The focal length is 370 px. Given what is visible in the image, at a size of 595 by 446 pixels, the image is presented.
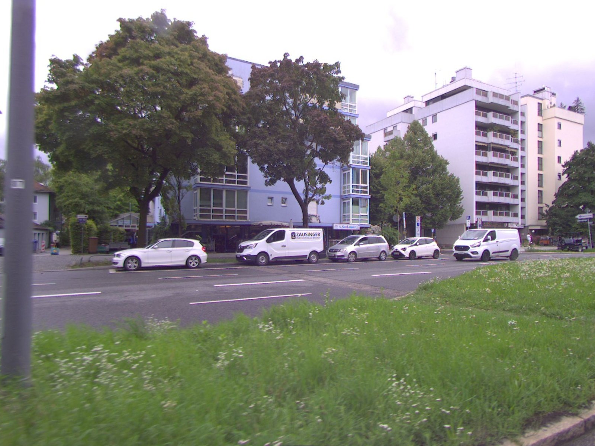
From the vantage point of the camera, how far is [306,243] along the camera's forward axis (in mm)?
20361

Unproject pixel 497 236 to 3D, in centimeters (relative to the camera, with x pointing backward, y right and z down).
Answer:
(-2264, 1248, 84)

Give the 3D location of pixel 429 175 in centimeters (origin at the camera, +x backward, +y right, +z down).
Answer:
(-4910, 1780, -615)

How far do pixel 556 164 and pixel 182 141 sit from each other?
68.4 m

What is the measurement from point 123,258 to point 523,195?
66.2m

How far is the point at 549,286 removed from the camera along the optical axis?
801cm

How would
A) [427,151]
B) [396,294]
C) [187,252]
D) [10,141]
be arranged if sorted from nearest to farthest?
[10,141]
[396,294]
[187,252]
[427,151]

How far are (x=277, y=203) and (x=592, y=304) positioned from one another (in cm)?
2789

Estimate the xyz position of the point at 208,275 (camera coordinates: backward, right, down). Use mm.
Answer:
(-12932, -3120, 1780)

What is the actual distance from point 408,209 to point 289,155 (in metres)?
27.5

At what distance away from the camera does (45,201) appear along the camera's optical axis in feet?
209

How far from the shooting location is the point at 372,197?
125 ft

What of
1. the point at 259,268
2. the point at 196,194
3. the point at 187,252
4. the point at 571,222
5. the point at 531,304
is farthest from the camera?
the point at 571,222

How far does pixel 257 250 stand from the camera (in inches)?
764

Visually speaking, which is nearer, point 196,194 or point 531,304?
point 531,304

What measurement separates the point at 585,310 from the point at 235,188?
2601 centimetres

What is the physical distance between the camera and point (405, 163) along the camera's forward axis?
165 feet

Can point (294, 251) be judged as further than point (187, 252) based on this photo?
Yes

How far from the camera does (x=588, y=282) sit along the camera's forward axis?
325 inches

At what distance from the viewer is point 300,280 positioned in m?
11.4

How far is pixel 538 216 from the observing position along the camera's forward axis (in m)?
64.2

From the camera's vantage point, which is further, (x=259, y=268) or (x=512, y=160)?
(x=512, y=160)

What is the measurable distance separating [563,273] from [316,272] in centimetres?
770
